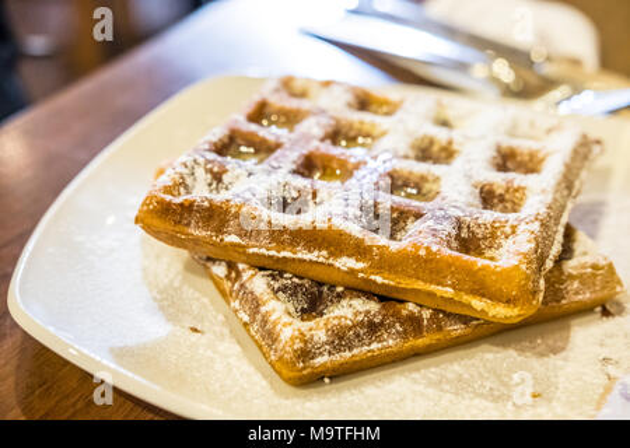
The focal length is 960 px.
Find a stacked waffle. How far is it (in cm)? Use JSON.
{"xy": [380, 224], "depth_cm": 26.7}
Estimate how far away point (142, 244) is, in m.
0.298
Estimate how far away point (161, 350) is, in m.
0.255
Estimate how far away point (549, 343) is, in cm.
26.3
